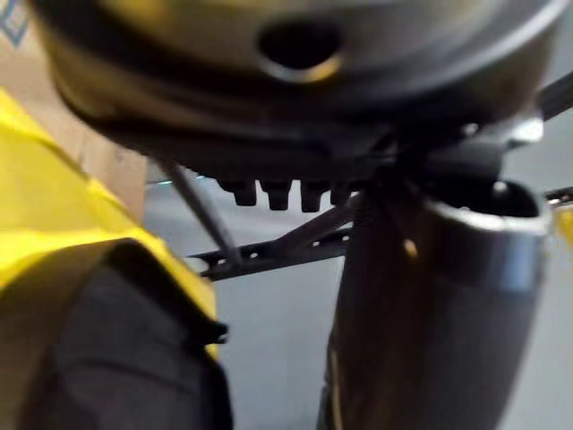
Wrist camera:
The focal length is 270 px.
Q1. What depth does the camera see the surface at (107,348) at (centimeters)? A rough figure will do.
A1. The depth is 14 centimeters.

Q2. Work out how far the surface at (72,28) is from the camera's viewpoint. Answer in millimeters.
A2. Around 40 millimeters.

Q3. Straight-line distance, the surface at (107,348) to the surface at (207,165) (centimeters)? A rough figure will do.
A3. The distance is about 13 centimeters.

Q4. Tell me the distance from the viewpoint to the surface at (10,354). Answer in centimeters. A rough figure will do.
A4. About 9 centimeters from the camera.

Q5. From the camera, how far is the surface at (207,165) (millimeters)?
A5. Maybe 67 millimeters.

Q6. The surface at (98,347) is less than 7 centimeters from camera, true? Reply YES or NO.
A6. NO

